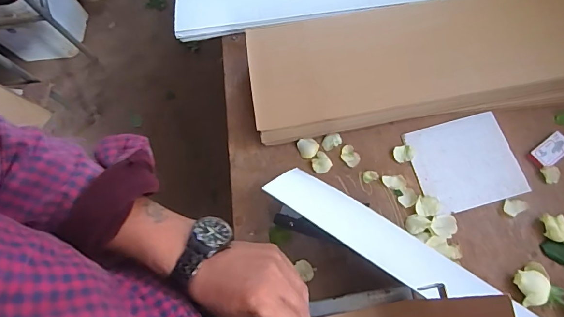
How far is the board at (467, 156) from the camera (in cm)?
64.1
